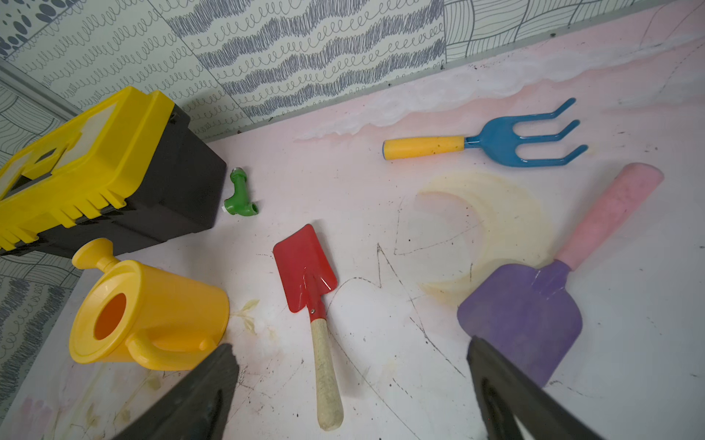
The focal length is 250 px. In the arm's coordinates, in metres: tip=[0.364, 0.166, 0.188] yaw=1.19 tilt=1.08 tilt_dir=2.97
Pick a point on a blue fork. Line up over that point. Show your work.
Blue fork: pixel (498, 139)
Spot straight below the gripper: (416, 374)
Error right in the picture ≈ 0.130 m
Error up in the picture ≈ 0.222 m
Picture right, in the arm's axes = (cos(yaw), sin(yaw)) = (cos(1.19), sin(1.19)) = (0.372, 0.928)
Picture up, in the arm's axes = (-sin(yaw), cos(yaw)) = (-0.928, 0.372)
Move = error right × picture right + error up × picture up = 0.130 × (0.372, 0.928) + 0.222 × (-0.928, 0.372) = (-0.158, 0.203) m
New position = tip + move = (0.364, 0.166) + (-0.158, 0.203) = (0.206, 0.369) m
Length of the move = √((-0.158)² + 0.203²) = 0.257 m
Lined up before the move (within 0.02 m)? 0.257 ≥ 0.02, so no
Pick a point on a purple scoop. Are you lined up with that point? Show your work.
Purple scoop: pixel (520, 310)
Spot straight below the gripper: (416, 374)
Error right in the picture ≈ 0.097 m
Error up in the picture ≈ 0.043 m
Picture right, in the arm's axes = (cos(yaw), sin(yaw)) = (cos(1.19), sin(1.19)) = (0.372, 0.928)
Picture up, in the arm's axes = (-sin(yaw), cos(yaw)) = (-0.928, 0.372)
Move = error right × picture right + error up × picture up = 0.097 × (0.372, 0.928) + 0.043 × (-0.928, 0.372) = (-0.004, 0.106) m
New position = tip + move = (0.364, 0.166) + (-0.004, 0.106) = (0.360, 0.272) m
Length of the move = √((-0.004)² + 0.106²) = 0.106 m
Lined up (within 0.02 m)? 0.106 ≥ 0.02, so no
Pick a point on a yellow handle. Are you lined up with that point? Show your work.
Yellow handle: pixel (397, 149)
Spot straight below the gripper: (416, 374)
Error right in the picture ≈ 0.014 m, ignoring height (the point only appears left of the landing spot because of the viewpoint)
Error up in the picture ≈ 0.237 m
Picture right, in the arm's axes = (cos(yaw), sin(yaw)) = (cos(1.19), sin(1.19)) = (0.372, 0.928)
Picture up, in the arm's axes = (-sin(yaw), cos(yaw)) = (-0.928, 0.372)
Move = error right × picture right + error up × picture up = 0.014 × (0.372, 0.928) + 0.237 × (-0.928, 0.372) = (-0.215, 0.101) m
New position = tip + move = (0.364, 0.166) + (-0.215, 0.101) = (0.149, 0.267) m
Length of the move = √((-0.215)² + 0.101²) = 0.238 m
Lined up (within 0.02 m)? 0.238 ≥ 0.02, so no
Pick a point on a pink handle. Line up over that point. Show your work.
Pink handle: pixel (640, 178)
Spot straight below the gripper: (416, 374)
Error right in the picture ≈ 0.207 m
Error up in the picture ≈ 0.128 m
Picture right, in the arm's axes = (cos(yaw), sin(yaw)) = (cos(1.19), sin(1.19)) = (0.372, 0.928)
Picture up, in the arm's axes = (-sin(yaw), cos(yaw)) = (-0.928, 0.372)
Move = error right × picture right + error up × picture up = 0.207 × (0.372, 0.928) + 0.128 × (-0.928, 0.372) = (-0.042, 0.240) m
New position = tip + move = (0.364, 0.166) + (-0.042, 0.240) = (0.322, 0.406) m
Length of the move = √((-0.042)² + 0.240²) = 0.244 m
Lined up before the move (within 0.02 m)? 0.244 ≥ 0.02, so no
